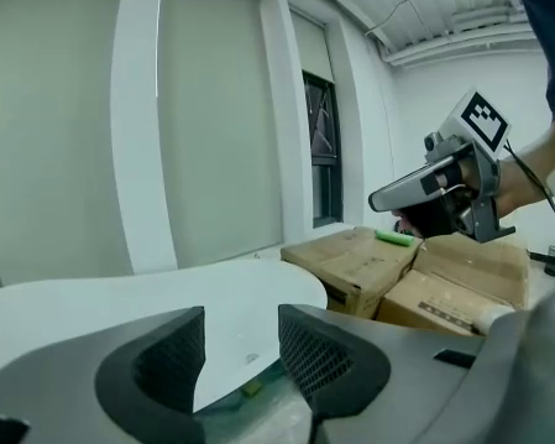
Query: How far does pixel <356, 150> lie from the point of view of this shot (mm)? Tell me briefly.
Result: 1518 mm from the camera.
Query: If I drew a straight line from pixel <240, 176> to pixel <304, 273>, how long would it be (mm)? Tell me briefly.
Result: Looks like 626 mm.
Query: Work out how far pixel <294, 298> is from the camera's viewpoint. Give it in mm. Tell me briefly.
Result: 678 mm from the camera.
Query: Not the pixel distance, the real one: how far is pixel <139, 260> from pixel <219, 119> (mm)? Tell me briefly.
Result: Somewhere around 802 mm.
Query: Can you tell how far pixel <304, 273> is from the camera (mm)? Answer in a sentence.
Result: That's 743 mm.
Query: Pixel <139, 260> and pixel <219, 119>: which one is nearer to the camera? Answer in a sentence.
Result: Pixel <139, 260> is closer.
Query: Say the depth of pixel <230, 189>. Give it in mm. Answer in a sentence.
Result: The depth is 990 mm.
